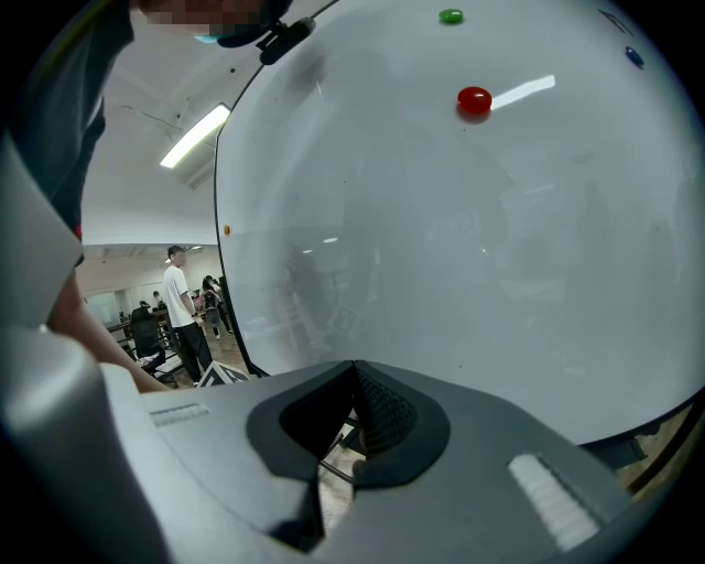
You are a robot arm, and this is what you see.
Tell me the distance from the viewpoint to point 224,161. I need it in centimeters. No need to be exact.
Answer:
About 39 centimeters.
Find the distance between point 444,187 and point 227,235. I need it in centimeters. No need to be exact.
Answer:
About 55 centimeters.
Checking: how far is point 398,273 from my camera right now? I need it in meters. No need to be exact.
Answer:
About 0.17 meters.
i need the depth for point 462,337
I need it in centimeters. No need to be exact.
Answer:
About 14 centimeters.
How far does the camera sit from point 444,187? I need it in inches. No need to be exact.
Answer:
About 5 inches.
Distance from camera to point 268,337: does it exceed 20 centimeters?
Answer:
Yes.
